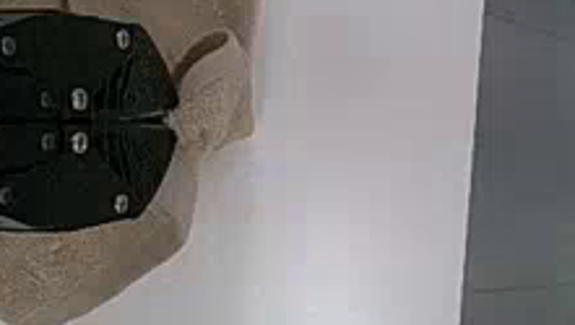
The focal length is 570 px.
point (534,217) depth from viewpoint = 171.5 centimeters.
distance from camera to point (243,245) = 37.4 centimeters.
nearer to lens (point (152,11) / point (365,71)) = Point (152,11).
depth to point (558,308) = 179.3 centimeters.
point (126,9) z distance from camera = 31.8 centimeters.
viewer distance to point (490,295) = 162.6 centimeters.
